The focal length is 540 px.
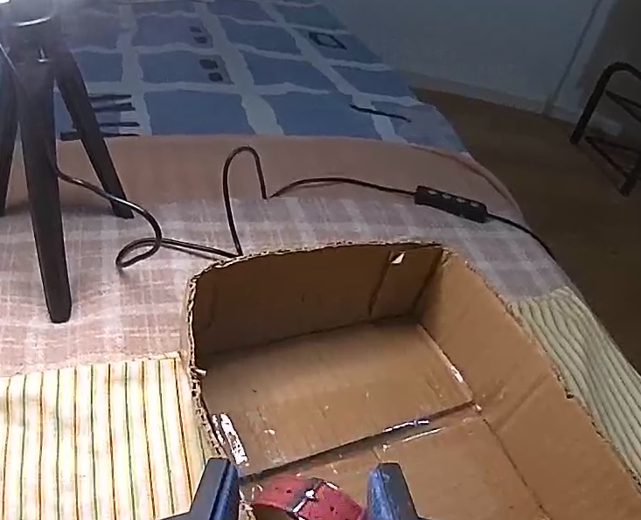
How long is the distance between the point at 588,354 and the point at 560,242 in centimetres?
95.3

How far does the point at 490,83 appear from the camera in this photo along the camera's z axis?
6.102 ft

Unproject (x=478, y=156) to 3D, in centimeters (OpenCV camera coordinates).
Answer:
(45.0, -30.3, 148.2)

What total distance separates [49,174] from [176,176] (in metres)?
0.162

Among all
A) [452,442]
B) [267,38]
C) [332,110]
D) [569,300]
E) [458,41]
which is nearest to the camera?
[452,442]

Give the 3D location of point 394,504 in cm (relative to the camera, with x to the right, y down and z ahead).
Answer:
(1.5, 4.7, 9.6)

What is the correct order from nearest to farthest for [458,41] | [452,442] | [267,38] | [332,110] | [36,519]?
[36,519] < [452,442] < [332,110] < [267,38] < [458,41]

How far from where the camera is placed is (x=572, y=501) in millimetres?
245

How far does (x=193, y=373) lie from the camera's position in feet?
0.700

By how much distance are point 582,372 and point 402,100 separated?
503mm

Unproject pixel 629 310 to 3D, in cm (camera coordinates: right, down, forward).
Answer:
(70.7, 9.2, 108.6)

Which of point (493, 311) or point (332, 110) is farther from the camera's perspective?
point (332, 110)

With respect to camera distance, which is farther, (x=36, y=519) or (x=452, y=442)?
(x=452, y=442)

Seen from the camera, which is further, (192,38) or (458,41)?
(458,41)

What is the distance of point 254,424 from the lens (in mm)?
264

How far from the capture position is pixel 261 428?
263 millimetres

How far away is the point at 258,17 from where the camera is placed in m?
0.949

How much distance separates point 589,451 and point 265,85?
1.908 feet

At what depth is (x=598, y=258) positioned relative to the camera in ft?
4.025

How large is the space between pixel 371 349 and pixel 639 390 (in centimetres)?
22.0

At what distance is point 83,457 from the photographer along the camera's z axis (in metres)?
0.230

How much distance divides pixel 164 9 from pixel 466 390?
86.9 cm

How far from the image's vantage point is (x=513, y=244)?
1.550ft
